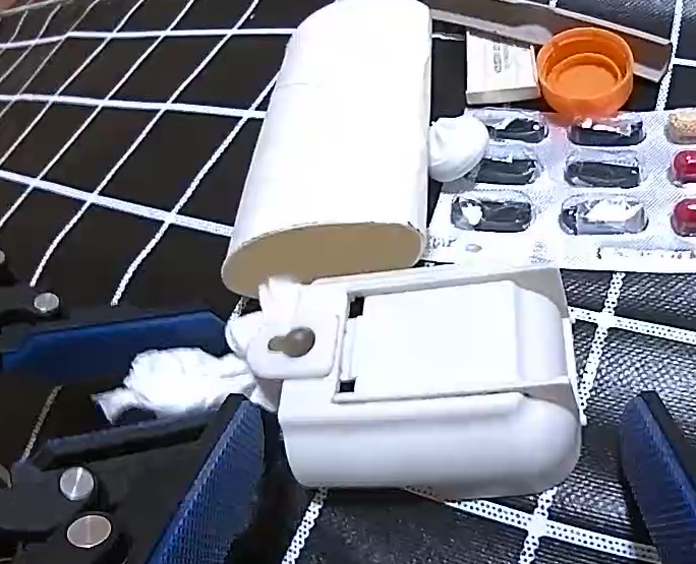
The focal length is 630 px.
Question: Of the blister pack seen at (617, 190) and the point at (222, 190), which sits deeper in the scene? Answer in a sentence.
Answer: The point at (222, 190) is more distant.

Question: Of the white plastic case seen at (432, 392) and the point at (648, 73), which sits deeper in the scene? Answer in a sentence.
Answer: The point at (648, 73) is more distant.

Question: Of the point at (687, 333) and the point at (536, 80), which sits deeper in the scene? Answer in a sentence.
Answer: The point at (536, 80) is more distant.

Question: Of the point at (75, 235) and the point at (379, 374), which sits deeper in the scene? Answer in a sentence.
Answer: The point at (75, 235) is more distant.

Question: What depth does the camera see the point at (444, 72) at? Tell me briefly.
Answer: 20.9 centimeters or so.

